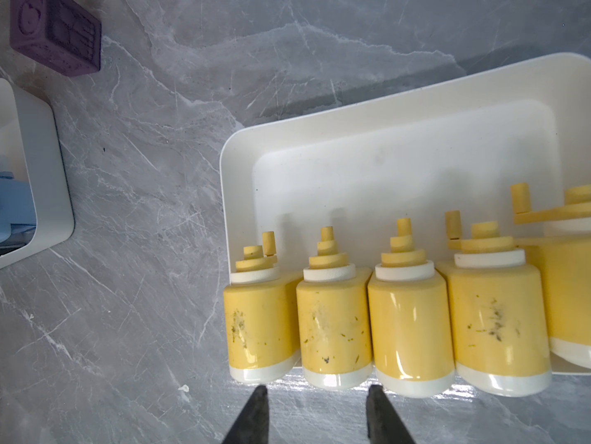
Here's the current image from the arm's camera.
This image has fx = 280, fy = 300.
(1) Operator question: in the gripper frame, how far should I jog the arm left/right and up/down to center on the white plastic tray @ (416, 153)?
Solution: To center the white plastic tray @ (416, 153) on the tool axis, the gripper moves 80mm right and 46mm up.
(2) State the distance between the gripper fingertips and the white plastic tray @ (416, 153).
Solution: The distance from the fingertips to the white plastic tray @ (416, 153) is 199mm.
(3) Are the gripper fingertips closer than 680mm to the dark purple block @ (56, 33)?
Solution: yes
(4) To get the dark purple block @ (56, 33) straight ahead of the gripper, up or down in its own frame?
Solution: In the gripper frame, pointing straight at the dark purple block @ (56, 33) requires the gripper to move up.
